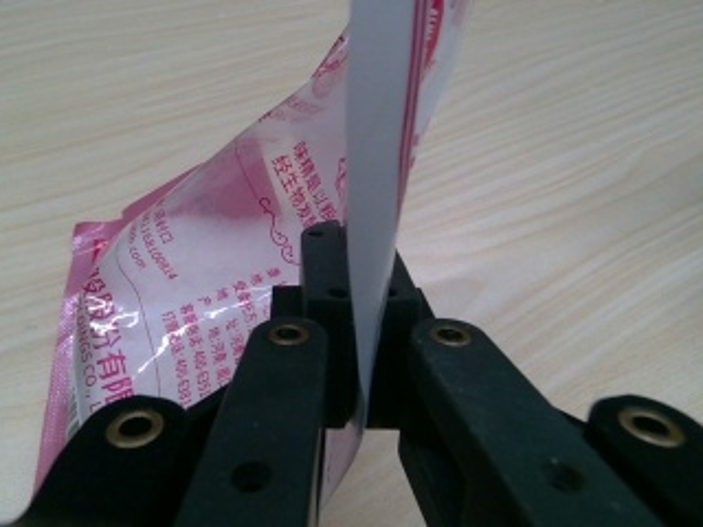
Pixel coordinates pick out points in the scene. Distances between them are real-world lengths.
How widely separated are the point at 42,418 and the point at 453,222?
0.186 m

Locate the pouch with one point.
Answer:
[207,273]

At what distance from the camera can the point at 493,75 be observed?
1.037 feet

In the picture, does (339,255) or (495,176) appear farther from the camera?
(495,176)

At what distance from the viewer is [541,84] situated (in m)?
0.314

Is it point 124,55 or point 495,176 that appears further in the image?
point 124,55

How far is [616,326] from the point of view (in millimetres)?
203

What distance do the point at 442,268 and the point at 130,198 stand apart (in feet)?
0.488

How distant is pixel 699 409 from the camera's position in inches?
7.24

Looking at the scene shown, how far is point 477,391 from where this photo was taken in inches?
2.52

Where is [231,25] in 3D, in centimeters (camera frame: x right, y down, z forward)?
(-8.5, -16.9, 33.0)

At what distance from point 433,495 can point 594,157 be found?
252 millimetres

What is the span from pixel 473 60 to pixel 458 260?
17.7 centimetres

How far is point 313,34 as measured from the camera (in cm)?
33.2

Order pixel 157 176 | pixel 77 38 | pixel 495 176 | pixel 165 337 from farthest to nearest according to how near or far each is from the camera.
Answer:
pixel 77 38, pixel 495 176, pixel 157 176, pixel 165 337

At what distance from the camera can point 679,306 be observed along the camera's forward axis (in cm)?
21.3

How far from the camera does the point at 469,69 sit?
319 millimetres

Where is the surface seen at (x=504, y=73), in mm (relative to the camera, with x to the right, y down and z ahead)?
(98, -123, 319)
